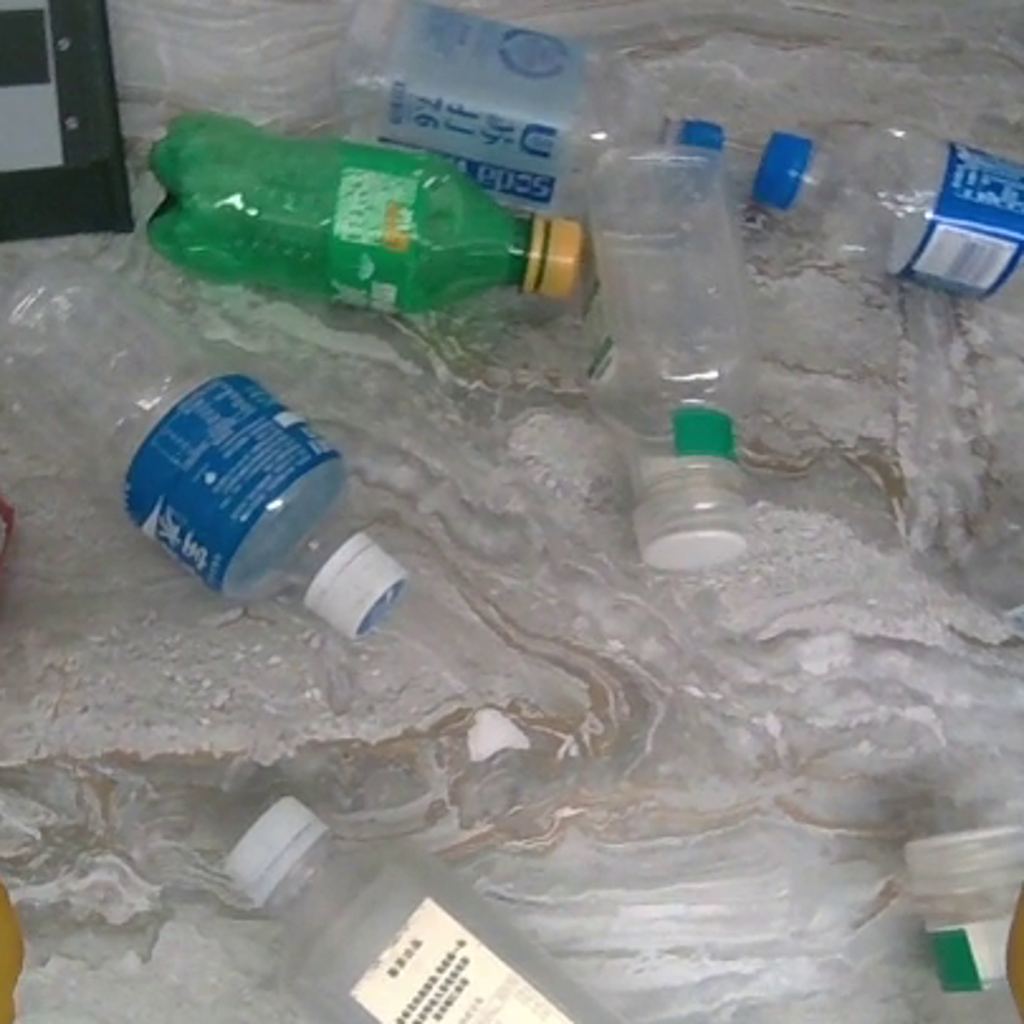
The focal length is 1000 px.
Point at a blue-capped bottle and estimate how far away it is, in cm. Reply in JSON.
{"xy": [914, 193], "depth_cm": 40.7}
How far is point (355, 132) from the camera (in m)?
0.407
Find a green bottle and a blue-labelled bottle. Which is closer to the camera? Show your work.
Green bottle: at (357, 203), depth ≈ 35.7 cm
Blue-labelled bottle: at (231, 481), depth ≈ 30.8 cm
Depths: 30.8 < 35.7
Closer: blue-labelled bottle
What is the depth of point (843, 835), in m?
0.358
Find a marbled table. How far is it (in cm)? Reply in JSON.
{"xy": [785, 782], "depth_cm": 36.2}
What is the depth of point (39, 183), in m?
0.371
